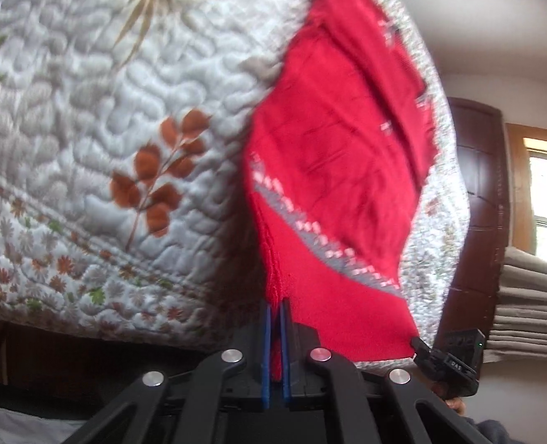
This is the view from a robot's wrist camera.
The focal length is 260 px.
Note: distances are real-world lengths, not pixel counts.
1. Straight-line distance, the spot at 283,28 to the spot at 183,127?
Roughly 15.7 centimeters
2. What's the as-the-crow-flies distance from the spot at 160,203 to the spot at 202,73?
Roughly 10.5 centimeters
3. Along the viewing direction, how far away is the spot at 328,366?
Roughly 7.3 centimeters
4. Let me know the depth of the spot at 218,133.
Roughly 19.0 centimeters
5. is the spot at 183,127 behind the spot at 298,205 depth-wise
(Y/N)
N
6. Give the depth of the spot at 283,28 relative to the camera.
Roughly 20.7 centimeters
